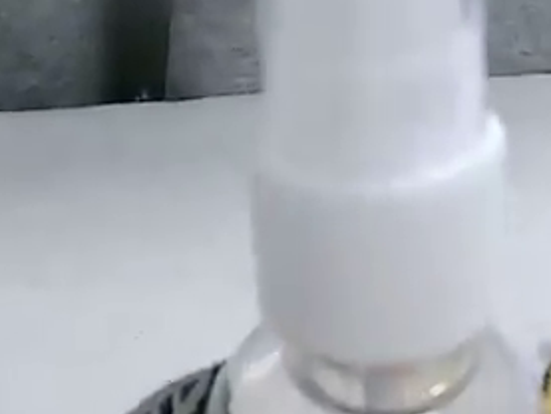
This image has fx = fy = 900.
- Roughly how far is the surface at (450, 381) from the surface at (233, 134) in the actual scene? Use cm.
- about 22.4 cm
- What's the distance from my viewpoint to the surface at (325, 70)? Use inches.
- about 3.1 in
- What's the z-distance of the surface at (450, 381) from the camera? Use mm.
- about 98 mm
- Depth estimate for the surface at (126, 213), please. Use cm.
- about 28.1 cm
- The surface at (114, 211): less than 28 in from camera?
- yes
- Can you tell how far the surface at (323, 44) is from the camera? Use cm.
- about 7.7 cm
